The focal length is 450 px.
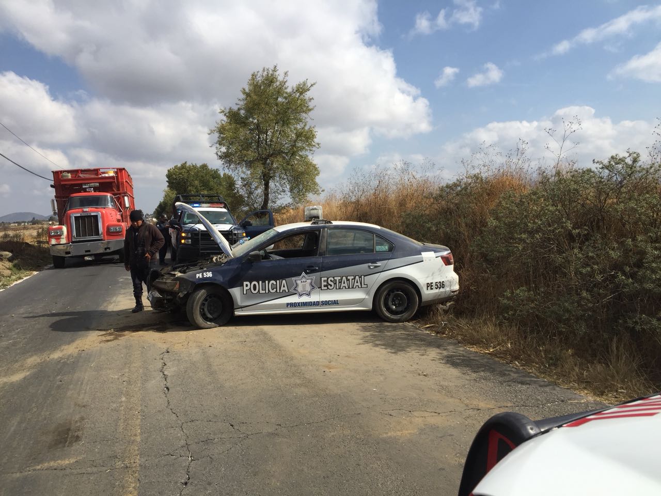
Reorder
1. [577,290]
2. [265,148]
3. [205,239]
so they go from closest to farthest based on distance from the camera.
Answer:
[577,290] → [205,239] → [265,148]

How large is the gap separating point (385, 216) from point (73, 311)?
8204 millimetres

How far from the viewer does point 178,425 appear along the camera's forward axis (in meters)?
3.66

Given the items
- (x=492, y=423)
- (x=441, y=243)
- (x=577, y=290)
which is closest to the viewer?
(x=492, y=423)

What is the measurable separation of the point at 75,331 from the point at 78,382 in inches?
95.7

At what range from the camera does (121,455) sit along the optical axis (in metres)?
3.22

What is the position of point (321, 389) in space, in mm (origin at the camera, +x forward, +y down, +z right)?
(4387, 1388, -84)

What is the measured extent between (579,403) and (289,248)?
4948 millimetres

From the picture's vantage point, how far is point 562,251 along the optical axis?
6.28 m

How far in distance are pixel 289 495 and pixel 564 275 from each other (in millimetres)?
4855

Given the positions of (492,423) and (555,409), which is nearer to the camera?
(492,423)

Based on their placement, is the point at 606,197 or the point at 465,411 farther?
the point at 606,197

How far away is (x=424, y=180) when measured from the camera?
497 inches

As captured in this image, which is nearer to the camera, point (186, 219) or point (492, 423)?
point (492, 423)

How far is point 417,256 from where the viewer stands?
7027 millimetres

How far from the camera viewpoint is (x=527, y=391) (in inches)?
169

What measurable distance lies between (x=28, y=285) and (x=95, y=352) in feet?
26.6

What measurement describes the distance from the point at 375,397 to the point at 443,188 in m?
6.70

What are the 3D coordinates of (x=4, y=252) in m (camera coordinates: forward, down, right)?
(16.77, 0.16, -12.25)

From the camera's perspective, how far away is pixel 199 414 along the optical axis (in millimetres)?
3861

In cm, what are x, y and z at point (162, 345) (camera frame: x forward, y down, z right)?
(585, 128, -219)

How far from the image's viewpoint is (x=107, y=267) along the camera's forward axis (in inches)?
616

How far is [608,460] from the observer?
1.32 metres
